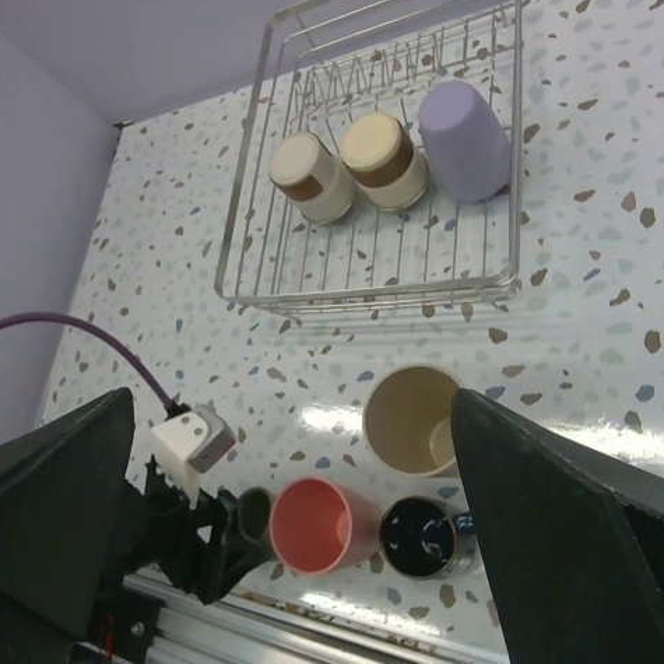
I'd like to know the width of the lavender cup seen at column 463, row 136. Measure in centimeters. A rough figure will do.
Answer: 7 cm.
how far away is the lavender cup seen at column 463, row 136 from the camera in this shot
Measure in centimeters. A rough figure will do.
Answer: 48 cm.
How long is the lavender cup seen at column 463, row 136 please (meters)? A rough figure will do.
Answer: 0.12 m.
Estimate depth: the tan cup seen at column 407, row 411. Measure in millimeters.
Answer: 479 mm.
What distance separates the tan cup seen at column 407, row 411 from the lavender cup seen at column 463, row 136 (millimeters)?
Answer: 247 mm.
